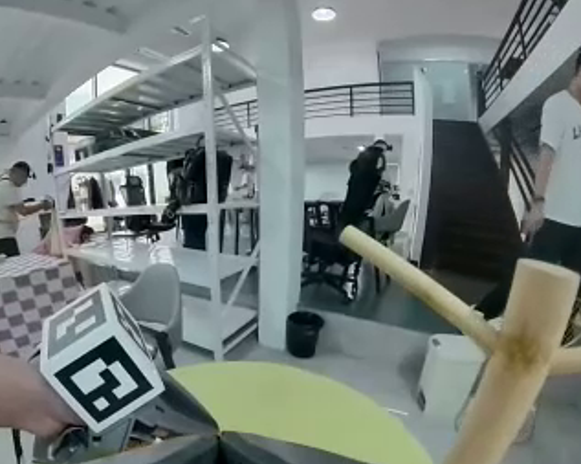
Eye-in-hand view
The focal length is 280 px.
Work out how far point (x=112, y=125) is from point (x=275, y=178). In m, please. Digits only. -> 1.90
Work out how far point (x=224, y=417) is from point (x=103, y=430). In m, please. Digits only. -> 0.33
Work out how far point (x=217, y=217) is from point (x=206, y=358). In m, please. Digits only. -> 1.02
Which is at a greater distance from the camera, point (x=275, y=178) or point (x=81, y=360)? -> point (x=275, y=178)
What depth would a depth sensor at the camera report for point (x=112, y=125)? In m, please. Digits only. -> 2.39
